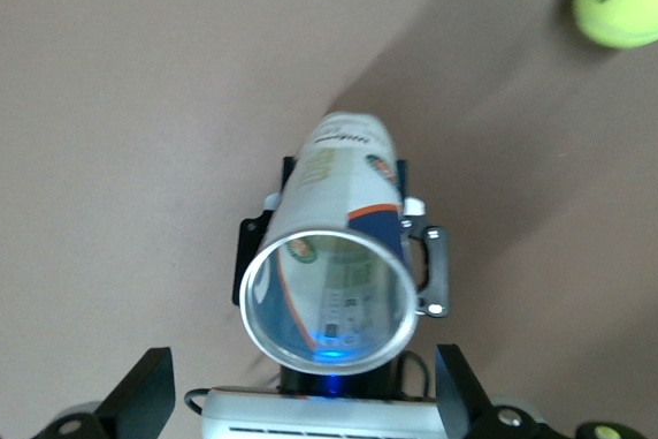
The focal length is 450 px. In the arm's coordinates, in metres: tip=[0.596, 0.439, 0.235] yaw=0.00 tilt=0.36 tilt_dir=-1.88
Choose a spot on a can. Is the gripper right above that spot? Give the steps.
Can: pixel (327, 293)
Spot straight below the gripper: (350, 138)
Offset right in the image ≈ 0.001 m
Offset up in the image ≈ -0.024 m
Image right, in the arm's axes = (cos(yaw), sin(yaw)) = (cos(0.00), sin(0.00)) = (1.000, 0.000)
Image up, in the arm's axes = (-sin(yaw), cos(yaw)) = (0.000, 1.000)
Move = offset right * image right + offset up * image up = 0.001 * (1.000, 0.000) + (-0.024) * (0.000, 1.000) = (0.001, -0.024) m
New position = tip + move = (0.596, 0.439) + (0.001, -0.024) = (0.597, 0.415) m
Length of the move = sqrt(0.001^2 + (-0.024)^2) = 0.024 m
Lined up (within 0.02 m)? 0.024 >= 0.02, so no
